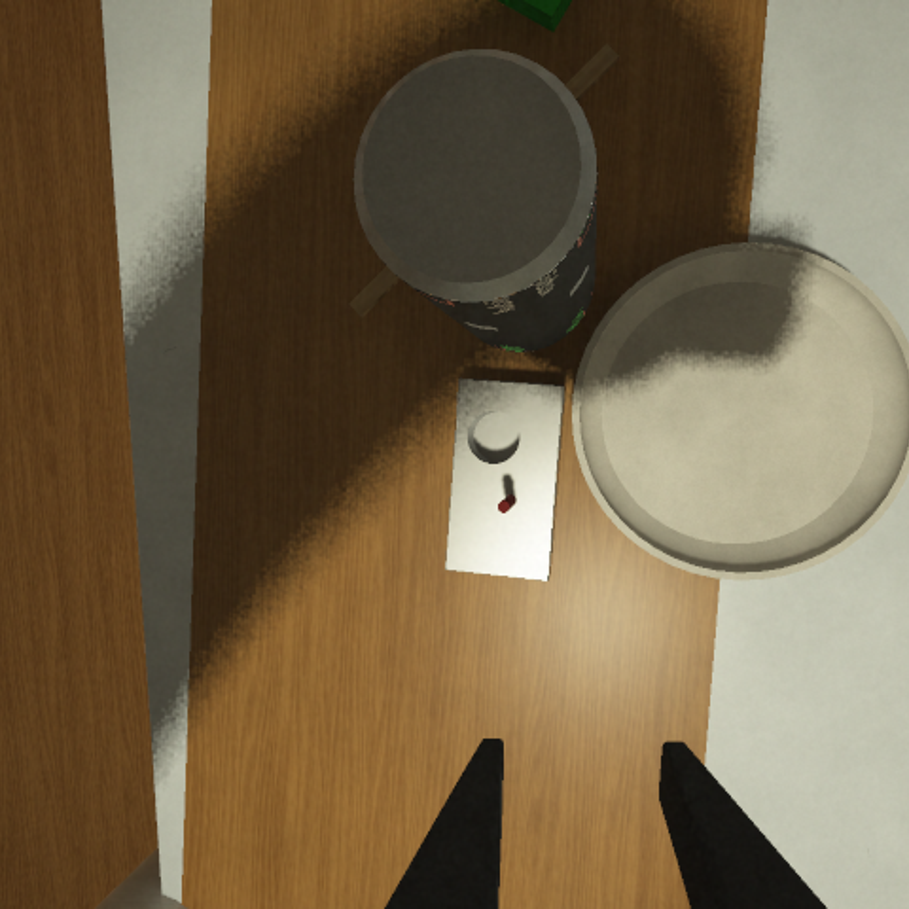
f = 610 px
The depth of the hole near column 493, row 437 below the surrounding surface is 1.5 cm.
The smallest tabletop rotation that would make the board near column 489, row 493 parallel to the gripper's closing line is 86 deg.
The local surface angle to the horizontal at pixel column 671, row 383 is 0 deg.
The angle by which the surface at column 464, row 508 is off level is 0 deg.
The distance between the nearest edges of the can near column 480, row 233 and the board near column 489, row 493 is 1.4 cm.
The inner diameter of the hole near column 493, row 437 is 2.3 cm.
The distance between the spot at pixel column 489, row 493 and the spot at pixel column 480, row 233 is 13.3 cm.
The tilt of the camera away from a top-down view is 13 deg.
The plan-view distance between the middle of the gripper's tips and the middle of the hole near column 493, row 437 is 6.3 cm.
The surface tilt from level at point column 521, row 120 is 0 deg.
